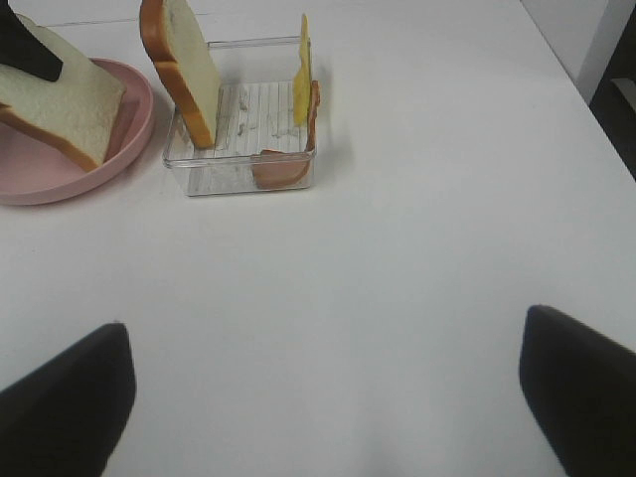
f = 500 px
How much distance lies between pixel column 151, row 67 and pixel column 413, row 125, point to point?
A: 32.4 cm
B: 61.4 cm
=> A
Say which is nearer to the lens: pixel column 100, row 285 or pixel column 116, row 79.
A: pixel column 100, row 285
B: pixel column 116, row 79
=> A
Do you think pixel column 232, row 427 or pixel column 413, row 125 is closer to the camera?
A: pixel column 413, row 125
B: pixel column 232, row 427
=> B
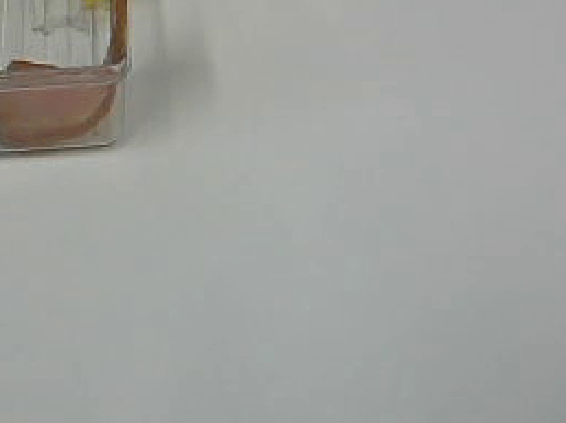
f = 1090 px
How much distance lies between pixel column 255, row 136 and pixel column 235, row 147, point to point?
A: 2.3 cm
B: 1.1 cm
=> B
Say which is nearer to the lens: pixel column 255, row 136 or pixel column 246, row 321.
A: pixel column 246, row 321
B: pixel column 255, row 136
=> A
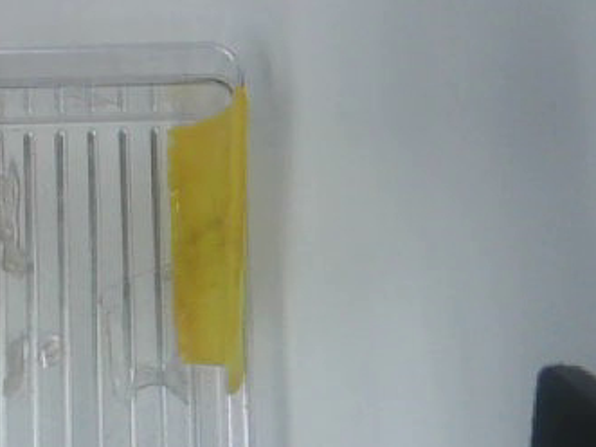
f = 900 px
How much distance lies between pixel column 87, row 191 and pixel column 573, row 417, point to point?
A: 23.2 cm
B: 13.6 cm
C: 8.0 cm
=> A
